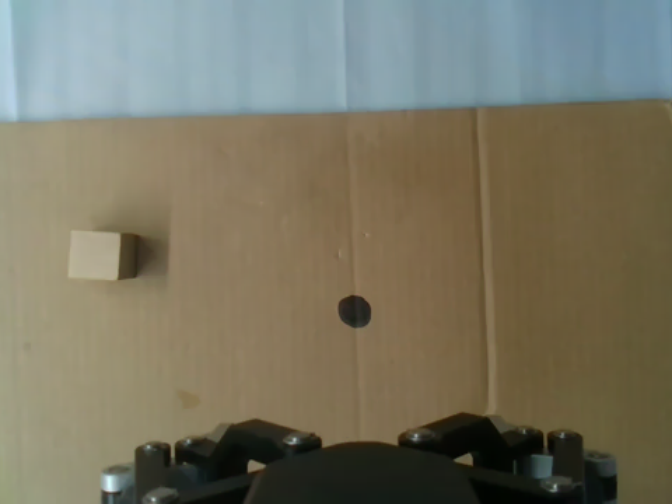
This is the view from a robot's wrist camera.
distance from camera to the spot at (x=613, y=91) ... 41 centimetres.
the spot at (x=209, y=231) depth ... 42 centimetres.
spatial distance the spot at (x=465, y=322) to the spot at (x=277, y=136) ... 17 centimetres.
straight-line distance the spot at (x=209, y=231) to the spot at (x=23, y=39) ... 18 centimetres.
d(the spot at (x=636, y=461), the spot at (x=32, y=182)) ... 43 centimetres.
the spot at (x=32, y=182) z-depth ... 42 centimetres.
